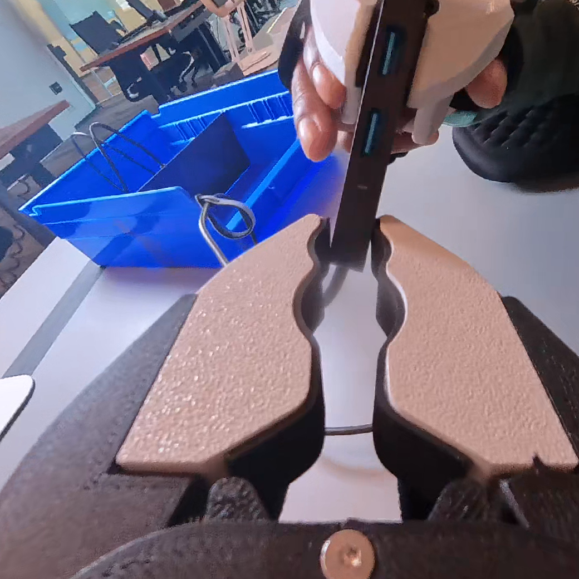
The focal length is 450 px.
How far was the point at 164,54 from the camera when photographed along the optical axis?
148.61 inches

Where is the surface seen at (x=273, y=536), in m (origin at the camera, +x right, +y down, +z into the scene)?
(-0.001, 0.028, 0.055)

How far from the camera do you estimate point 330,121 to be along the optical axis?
162mm

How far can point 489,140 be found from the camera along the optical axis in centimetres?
33.7

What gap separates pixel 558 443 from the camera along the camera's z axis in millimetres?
63

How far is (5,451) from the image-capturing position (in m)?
0.408

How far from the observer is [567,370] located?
74mm

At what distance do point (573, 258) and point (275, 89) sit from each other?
0.364m

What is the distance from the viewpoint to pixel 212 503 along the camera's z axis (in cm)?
6.3

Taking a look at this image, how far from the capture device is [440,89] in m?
0.116

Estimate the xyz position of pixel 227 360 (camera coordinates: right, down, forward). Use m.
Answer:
(-0.010, 0.012, 0.083)

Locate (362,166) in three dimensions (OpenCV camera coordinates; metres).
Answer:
(0.020, -0.033, 0.114)

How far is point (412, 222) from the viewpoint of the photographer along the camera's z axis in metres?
0.351
